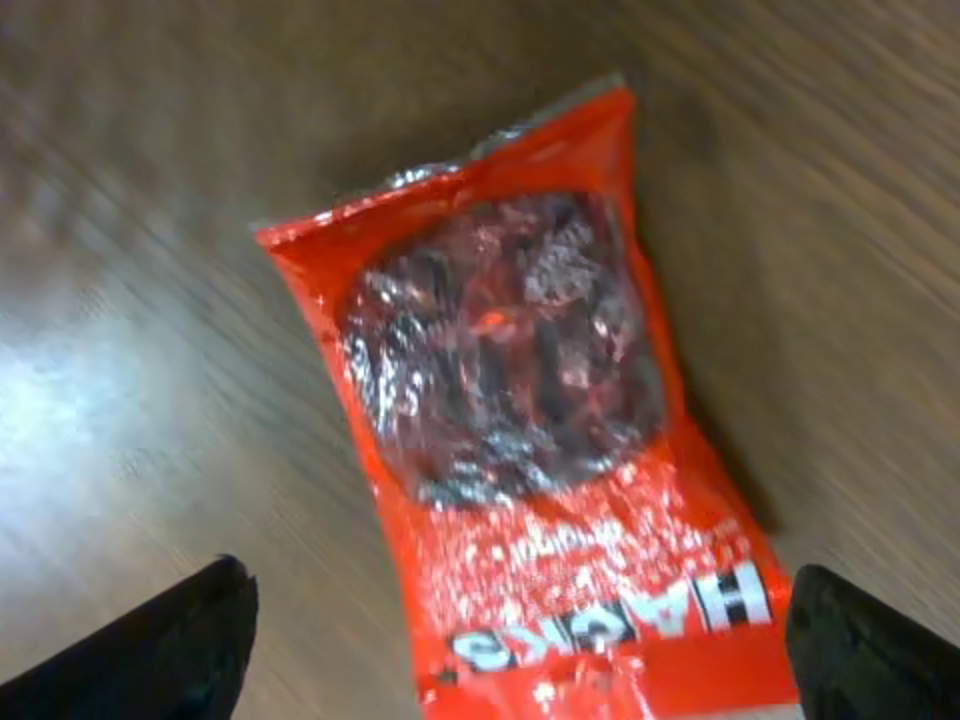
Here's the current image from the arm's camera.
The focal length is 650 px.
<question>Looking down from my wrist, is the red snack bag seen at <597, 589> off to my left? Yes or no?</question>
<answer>no</answer>
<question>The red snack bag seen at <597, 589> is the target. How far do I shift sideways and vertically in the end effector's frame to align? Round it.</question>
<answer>2 cm right, 6 cm down</answer>
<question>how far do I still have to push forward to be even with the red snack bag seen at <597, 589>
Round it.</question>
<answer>approximately 6 cm</answer>
